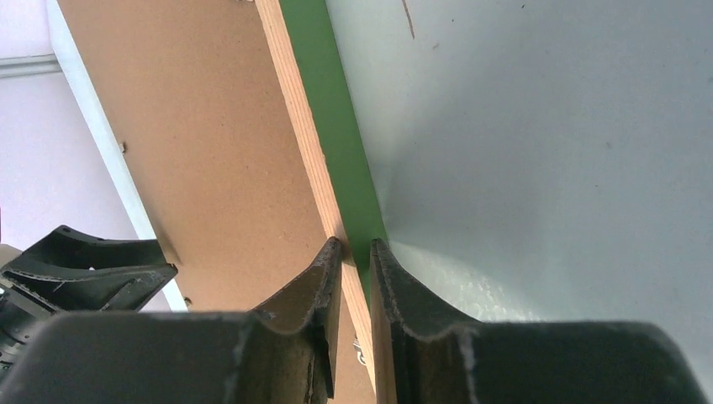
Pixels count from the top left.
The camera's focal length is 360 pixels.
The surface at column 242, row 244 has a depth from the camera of 0.24 m.
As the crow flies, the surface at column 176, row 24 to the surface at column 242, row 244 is 0.14 m.
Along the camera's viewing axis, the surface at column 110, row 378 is 0.03 m out.
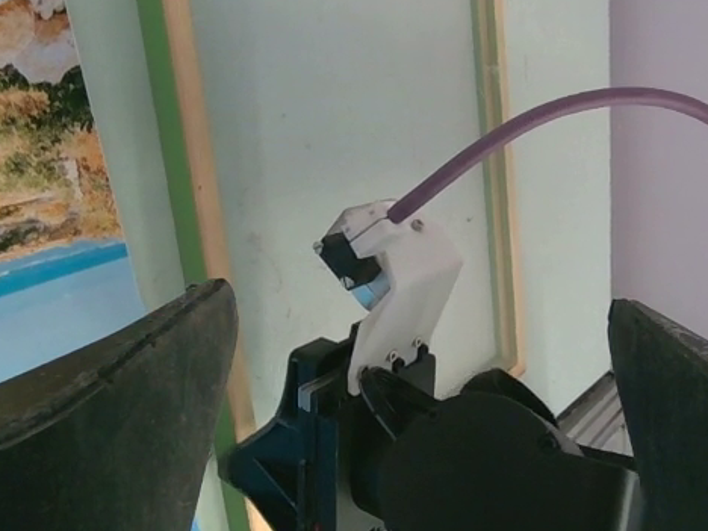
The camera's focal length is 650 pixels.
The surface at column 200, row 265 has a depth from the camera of 0.34 m.
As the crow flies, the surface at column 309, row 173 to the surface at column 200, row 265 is 0.10 m.
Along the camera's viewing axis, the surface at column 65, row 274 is 0.30 m out.
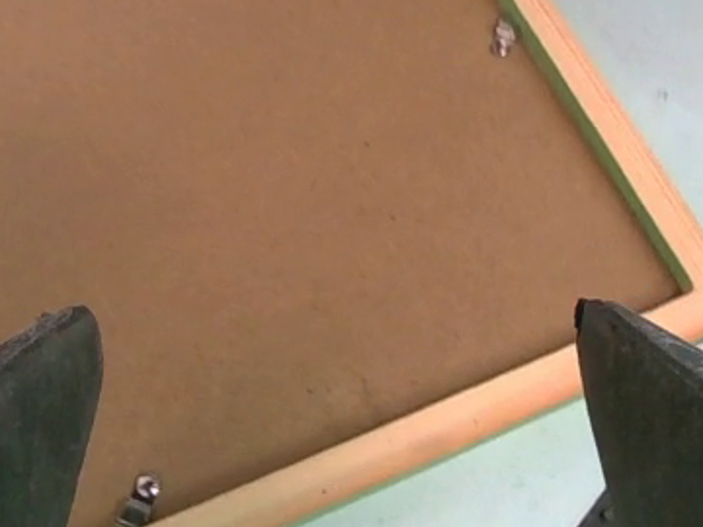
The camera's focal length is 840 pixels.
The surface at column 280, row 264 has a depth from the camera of 0.29 m.
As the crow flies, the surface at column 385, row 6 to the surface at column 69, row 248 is 0.16 m.
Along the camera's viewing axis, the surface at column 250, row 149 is 0.31 m out.
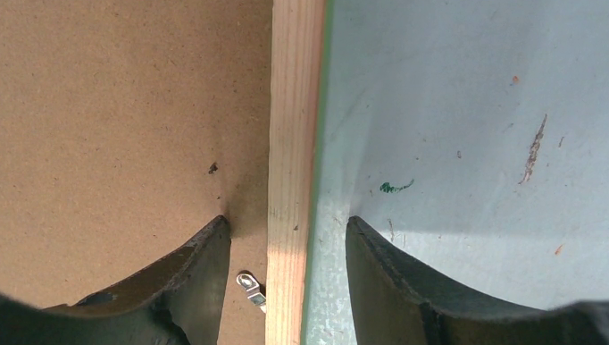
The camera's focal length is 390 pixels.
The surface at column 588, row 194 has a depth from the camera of 0.13 m.
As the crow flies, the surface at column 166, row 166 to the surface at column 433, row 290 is 0.11 m.
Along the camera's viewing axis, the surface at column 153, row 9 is 0.13 m out.
